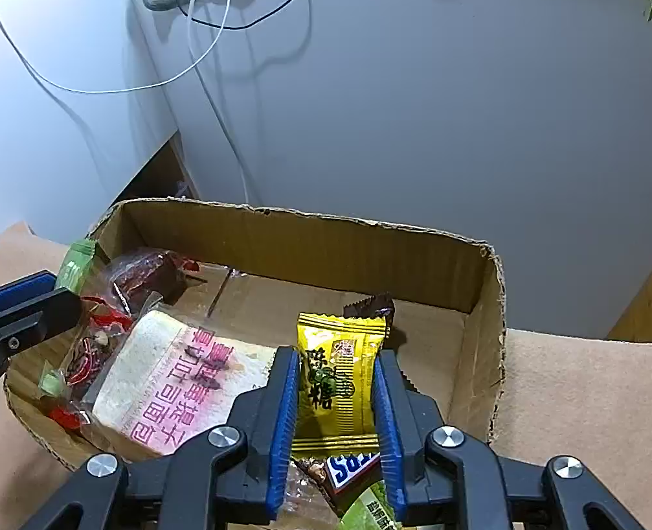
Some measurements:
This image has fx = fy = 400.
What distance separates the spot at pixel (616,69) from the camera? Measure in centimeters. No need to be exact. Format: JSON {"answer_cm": 37}
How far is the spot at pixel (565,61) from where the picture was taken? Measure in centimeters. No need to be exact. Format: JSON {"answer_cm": 40}
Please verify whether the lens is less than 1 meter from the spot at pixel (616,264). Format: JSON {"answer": true}
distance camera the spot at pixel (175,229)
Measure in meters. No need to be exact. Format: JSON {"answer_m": 0.27}
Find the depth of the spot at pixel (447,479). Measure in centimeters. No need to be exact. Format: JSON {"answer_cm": 7}
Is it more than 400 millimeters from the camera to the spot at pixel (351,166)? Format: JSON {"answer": true}
